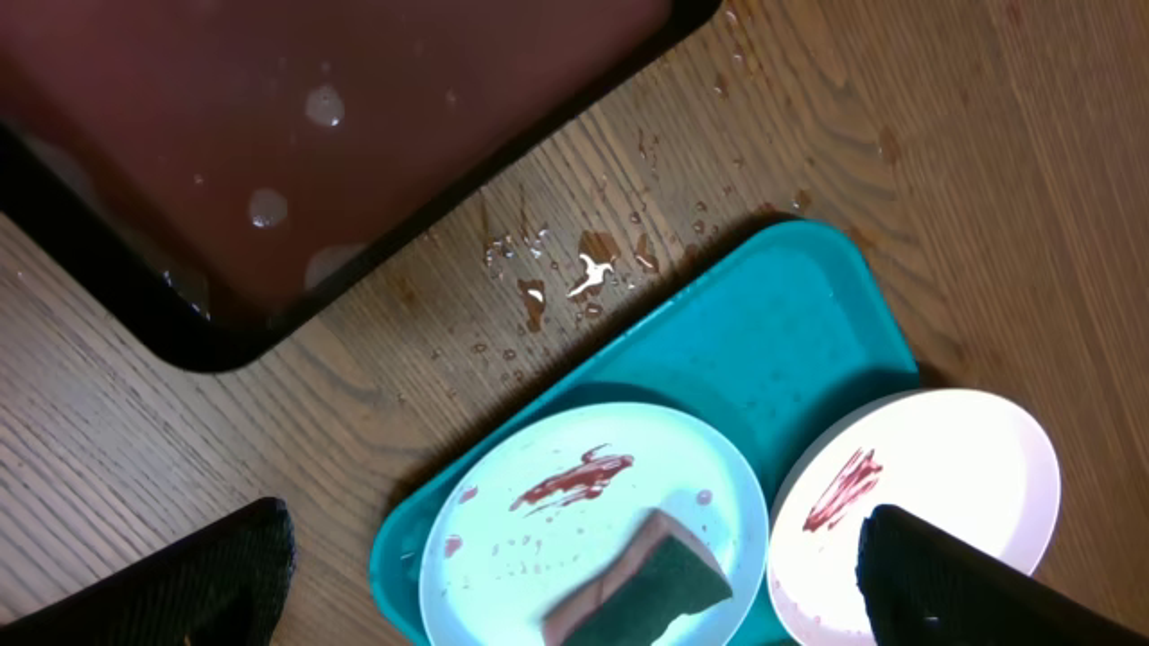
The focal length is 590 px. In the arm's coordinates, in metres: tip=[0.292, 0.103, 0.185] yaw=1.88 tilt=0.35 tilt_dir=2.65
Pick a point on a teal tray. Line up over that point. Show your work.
Teal tray: at (767, 349)
Where the gripper would land: (470, 311)
Offset right in the image ~ 0.158 m
Offset up in the image ~ -0.026 m
Image right, in the arm's axes = (cos(yaw), sin(yaw)) = (cos(1.88), sin(1.88)) = (-0.304, 0.953)
Image up, in the arm's axes = (-sin(yaw), cos(yaw)) = (-0.953, -0.304)
Move = offset right * image right + offset up * image up = 0.158 * (-0.304, 0.953) + (-0.026) * (-0.953, -0.304) = (-0.023, 0.158) m
Target = tip + move = (0.292, 0.103) + (-0.023, 0.158) = (0.269, 0.261) m
Length of the move = sqrt((-0.023)**2 + 0.158**2) = 0.160 m
Lined up before moving (within 0.02 m)? 0.160 >= 0.02, so no
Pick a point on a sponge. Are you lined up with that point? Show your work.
Sponge: at (665, 582)
Where the gripper would land: (470, 311)
Offset right in the image ~ 0.093 m
Offset up in the image ~ -0.143 m
Image right, in the arm's axes = (cos(yaw), sin(yaw)) = (cos(1.88), sin(1.88)) = (-0.304, 0.953)
Image up, in the arm's axes = (-sin(yaw), cos(yaw)) = (-0.953, -0.304)
Move = offset right * image right + offset up * image up = 0.093 * (-0.304, 0.953) + (-0.143) * (-0.953, -0.304) = (0.108, 0.132) m
Target = tip + move = (0.292, 0.103) + (0.108, 0.132) = (0.400, 0.235) m
Length of the move = sqrt(0.108**2 + 0.132**2) = 0.171 m
Lined up (within 0.02 m)? 0.171 >= 0.02, so no
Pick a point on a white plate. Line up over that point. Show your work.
White plate: at (963, 449)
Where the gripper would land: (470, 311)
Offset right in the image ~ 0.286 m
Offset up in the image ~ -0.091 m
Image right, in the arm's axes = (cos(yaw), sin(yaw)) = (cos(1.88), sin(1.88)) = (-0.304, 0.953)
Image up, in the arm's axes = (-sin(yaw), cos(yaw)) = (-0.953, -0.304)
Move = offset right * image right + offset up * image up = 0.286 * (-0.304, 0.953) + (-0.091) * (-0.953, -0.304) = (0.000, 0.300) m
Target = tip + move = (0.292, 0.103) + (0.000, 0.300) = (0.292, 0.403) m
Length of the move = sqrt(0.000**2 + 0.300**2) = 0.300 m
Lined up before moving (within 0.02 m)? 0.300 >= 0.02, so no
